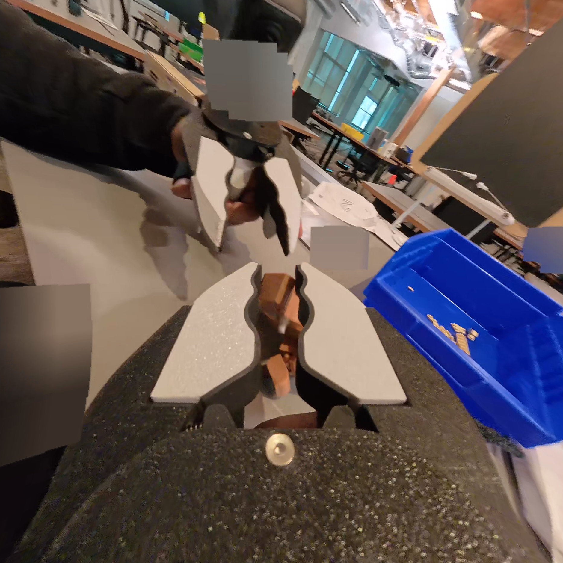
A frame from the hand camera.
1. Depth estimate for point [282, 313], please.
14.0 centimeters
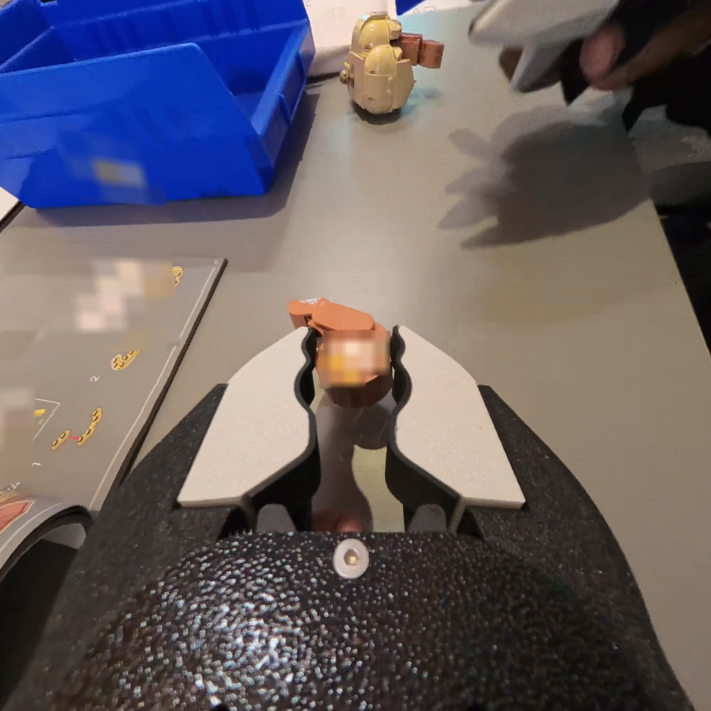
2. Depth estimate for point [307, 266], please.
22.2 centimeters
